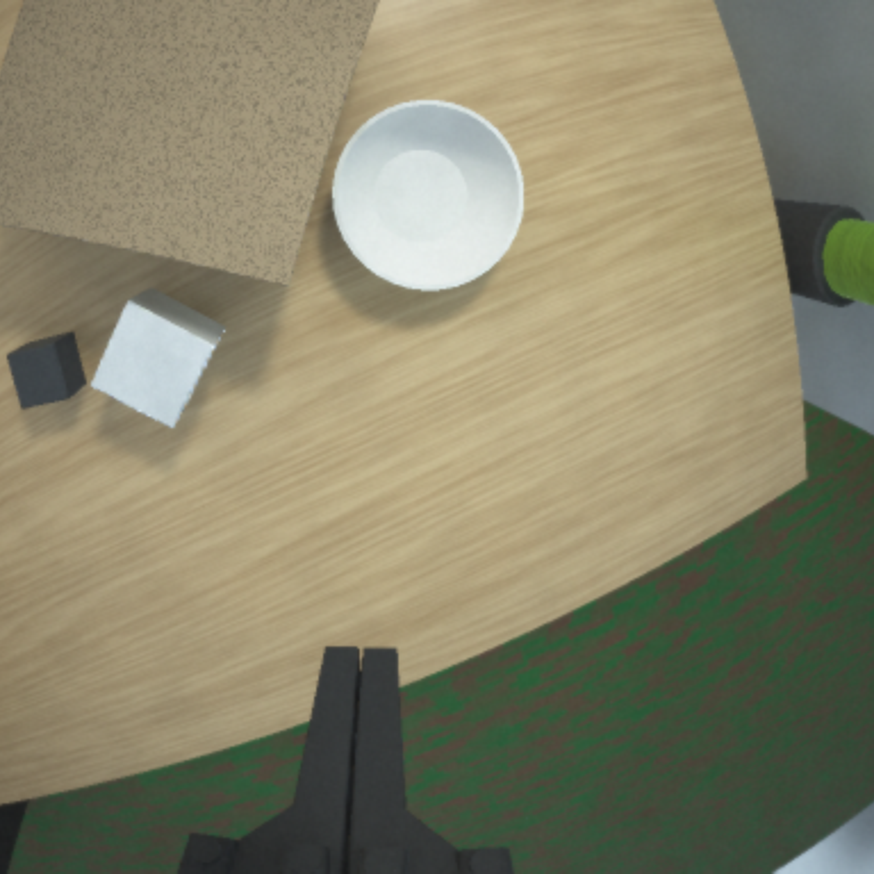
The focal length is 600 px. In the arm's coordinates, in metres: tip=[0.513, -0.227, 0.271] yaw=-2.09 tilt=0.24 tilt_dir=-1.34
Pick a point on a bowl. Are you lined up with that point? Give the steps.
Bowl: pixel (429, 194)
Spot straight below the gripper: (319, 347)
Gap right in the picture ≈ 0.071 m
Gap up in the picture ≈ 0.097 m
Picture right, in the arm's axes = (cos(yaw), sin(yaw)) = (cos(-2.09), sin(-2.09)) = (-0.496, -0.868)
Picture up, in the arm's axes = (-sin(yaw), cos(yaw)) = (0.868, -0.496)
Move = gap right × picture right + gap up × picture up = 0.071 × (-0.496, -0.868) + 0.097 × (0.868, -0.496) = (0.049, -0.110) m
Goal = tip + move = (0.513, -0.227) + (0.049, -0.110) = (0.562, -0.337) m
Distance to move = √(0.049² + (-0.110)²) = 0.120 m
Lined up (within 0.02 m)? 0.120 ≥ 0.02, so no
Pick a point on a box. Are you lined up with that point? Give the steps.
Box: pixel (169, 126)
Spot straight below the gripper: (319, 347)
Gap right in the picture ≈ -0.070 m
Gap up in the picture ≈ 0.134 m
Picture right, in the arm's axes = (cos(yaw), sin(yaw)) = (cos(-2.09), sin(-2.09)) = (-0.496, -0.868)
Picture up, in the arm's axes = (-sin(yaw), cos(yaw)) = (0.868, -0.496)
Move = gap right × picture right + gap up × picture up = -0.070 × (-0.496, -0.868) + 0.134 × (0.868, -0.496) = (0.151, -0.006) m
Goal = tip + move = (0.513, -0.227) + (0.151, -0.006) = (0.664, -0.233) m
Distance to move = √(0.151² + (-0.006)²) = 0.151 m
Lined up (within 0.02 m)? 0.151 ≥ 0.02, so no
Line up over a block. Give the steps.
Block: pixel (158, 356)
Spot straight below the gripper: (319, 347)
Gap right in the picture ≈ -0.092 m
Gap up in the picture ≈ 0.014 m
Picture right, in the arm's axes = (cos(yaw), sin(yaw)) = (cos(-2.09), sin(-2.09)) = (-0.496, -0.868)
Picture up, in the arm's axes = (-sin(yaw), cos(yaw)) = (0.868, -0.496)
Move = gap right × picture right + gap up × picture up = -0.092 × (-0.496, -0.868) + 0.014 × (0.868, -0.496) = (0.058, 0.073) m
Goal = tip + move = (0.513, -0.227) + (0.058, 0.073) = (0.571, -0.154) m
Distance to move = √(0.058² + 0.073²) = 0.093 m
Lined up before moving (within 0.02 m)? 0.093 ≥ 0.02, so no
